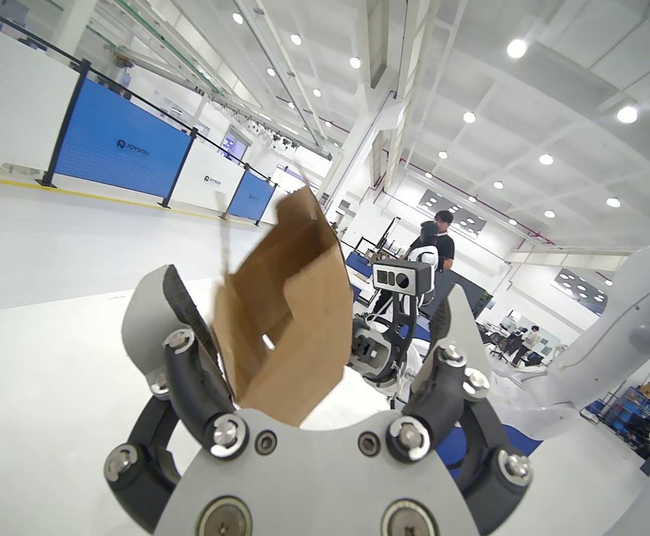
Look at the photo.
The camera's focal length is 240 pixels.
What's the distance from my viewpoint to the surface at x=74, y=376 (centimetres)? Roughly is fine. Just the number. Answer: 27
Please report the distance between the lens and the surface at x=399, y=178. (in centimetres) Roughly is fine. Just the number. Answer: 758
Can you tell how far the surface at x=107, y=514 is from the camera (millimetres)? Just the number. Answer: 186
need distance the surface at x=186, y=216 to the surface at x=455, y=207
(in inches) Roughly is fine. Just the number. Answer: 286
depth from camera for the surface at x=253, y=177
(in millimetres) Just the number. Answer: 4646
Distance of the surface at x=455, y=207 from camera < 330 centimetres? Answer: No
